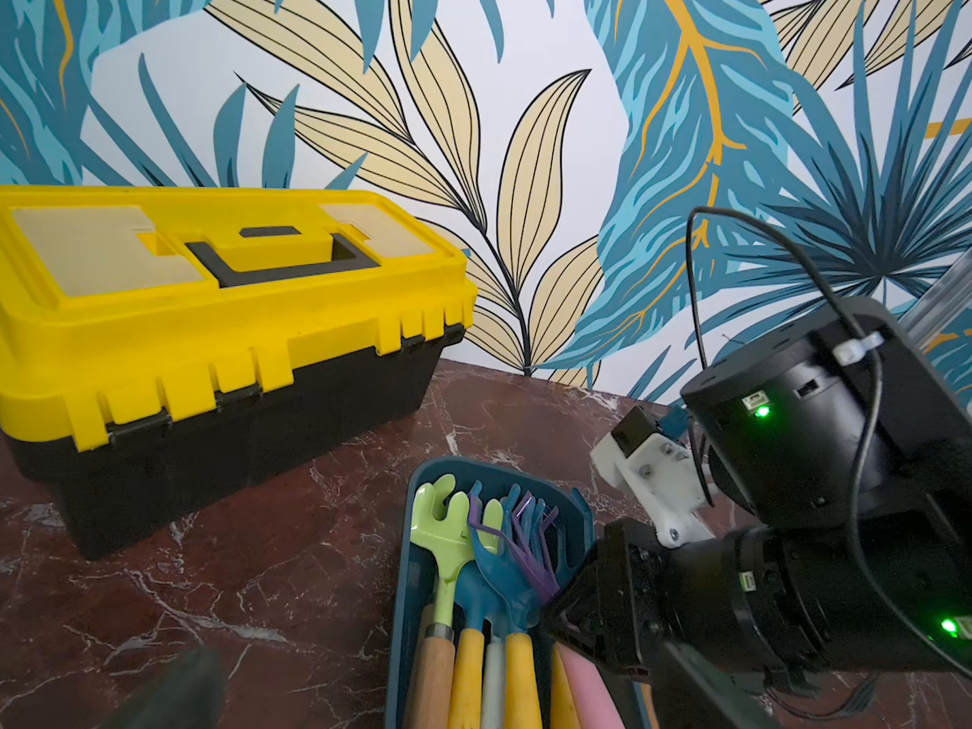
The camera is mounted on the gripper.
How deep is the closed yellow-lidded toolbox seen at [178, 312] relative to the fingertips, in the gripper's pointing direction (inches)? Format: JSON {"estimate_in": 6.9}
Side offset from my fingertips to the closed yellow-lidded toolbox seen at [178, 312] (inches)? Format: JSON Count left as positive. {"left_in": 5.4}
